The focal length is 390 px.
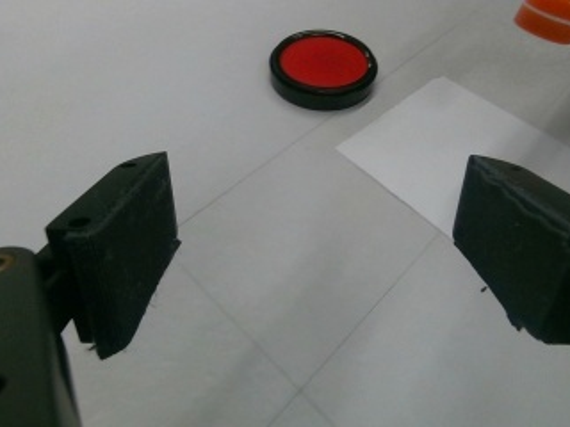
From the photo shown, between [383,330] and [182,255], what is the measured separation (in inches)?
3.69

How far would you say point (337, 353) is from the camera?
152mm

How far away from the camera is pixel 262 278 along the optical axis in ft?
0.559

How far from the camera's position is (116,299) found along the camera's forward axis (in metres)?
0.073

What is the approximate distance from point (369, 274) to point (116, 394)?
0.366 ft

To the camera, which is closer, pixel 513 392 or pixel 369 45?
pixel 513 392

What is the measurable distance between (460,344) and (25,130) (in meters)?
0.249

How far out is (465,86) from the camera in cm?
25.2

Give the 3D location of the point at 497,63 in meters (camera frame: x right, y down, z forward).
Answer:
(0.150, -0.106, 0.268)

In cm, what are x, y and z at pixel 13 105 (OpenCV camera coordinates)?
(-16.3, -6.5, 23.1)

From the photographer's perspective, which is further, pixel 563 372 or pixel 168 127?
pixel 168 127

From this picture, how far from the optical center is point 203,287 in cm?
16.7

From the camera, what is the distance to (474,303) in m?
0.166

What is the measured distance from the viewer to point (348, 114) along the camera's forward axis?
233mm

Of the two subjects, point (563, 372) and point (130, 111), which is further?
point (130, 111)

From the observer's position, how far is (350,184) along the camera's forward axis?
0.665 feet

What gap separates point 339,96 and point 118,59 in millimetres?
153

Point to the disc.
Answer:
(323, 68)
